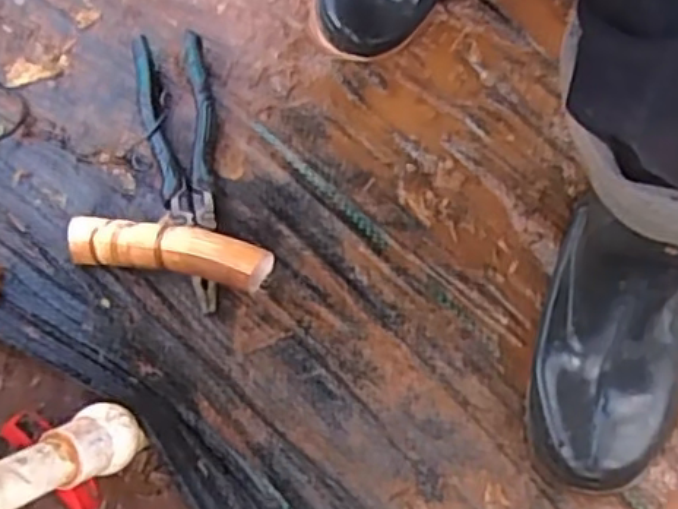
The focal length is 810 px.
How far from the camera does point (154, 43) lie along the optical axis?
0.64 m

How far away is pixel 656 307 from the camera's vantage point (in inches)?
20.28

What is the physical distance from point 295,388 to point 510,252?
18.4 centimetres

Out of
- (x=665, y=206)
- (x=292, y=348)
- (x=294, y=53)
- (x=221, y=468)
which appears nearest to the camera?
(x=665, y=206)

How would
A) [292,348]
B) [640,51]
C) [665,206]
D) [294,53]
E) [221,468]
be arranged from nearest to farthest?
[640,51] < [665,206] < [221,468] < [292,348] < [294,53]

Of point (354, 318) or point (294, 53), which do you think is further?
point (294, 53)

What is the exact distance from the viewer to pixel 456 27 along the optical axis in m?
0.66

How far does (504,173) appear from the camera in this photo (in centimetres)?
61.4

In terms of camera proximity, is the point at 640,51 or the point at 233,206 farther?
the point at 233,206

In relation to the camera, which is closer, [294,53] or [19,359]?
[19,359]

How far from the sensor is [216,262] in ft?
1.73

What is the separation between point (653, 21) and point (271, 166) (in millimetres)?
416

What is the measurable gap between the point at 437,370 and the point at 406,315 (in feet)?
0.14

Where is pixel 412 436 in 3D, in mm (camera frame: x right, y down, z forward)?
(49, 122, 547)

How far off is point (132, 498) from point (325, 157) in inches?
10.92

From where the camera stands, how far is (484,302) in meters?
0.58

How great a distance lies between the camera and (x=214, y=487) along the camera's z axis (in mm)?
496

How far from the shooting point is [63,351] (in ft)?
1.68

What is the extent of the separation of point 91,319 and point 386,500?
0.23 m

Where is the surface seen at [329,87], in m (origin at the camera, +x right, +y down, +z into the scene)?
(-0.007, -0.132, 0.640)

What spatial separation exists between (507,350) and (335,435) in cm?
13.5

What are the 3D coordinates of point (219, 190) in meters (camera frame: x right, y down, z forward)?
(-0.087, -0.046, 0.594)

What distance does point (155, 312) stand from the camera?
1.854 feet
